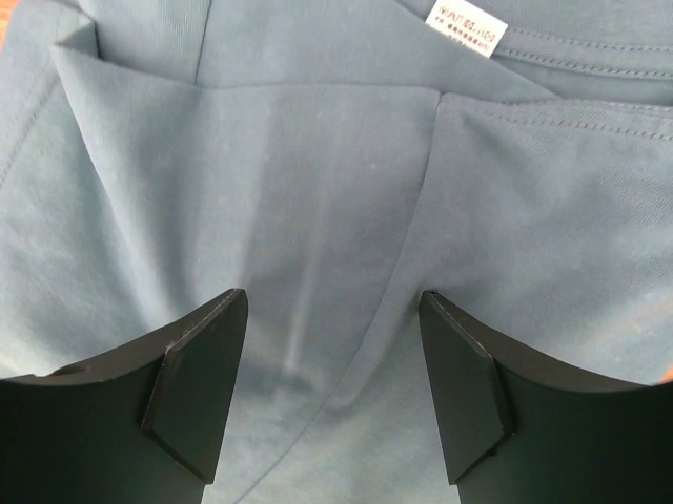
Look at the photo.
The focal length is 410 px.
(1) What's the z-distance of the white label located at (459,20) from the camera?
Solution: 13.1 cm.
(2) the depth at the large slate blue-grey cloth t-shirt located at (321,156)?
Solution: 14.5 cm.
(3) Sideways, where's the white label located at (459,20) compared to the fingertips?
Solution: Right 4.1 cm.
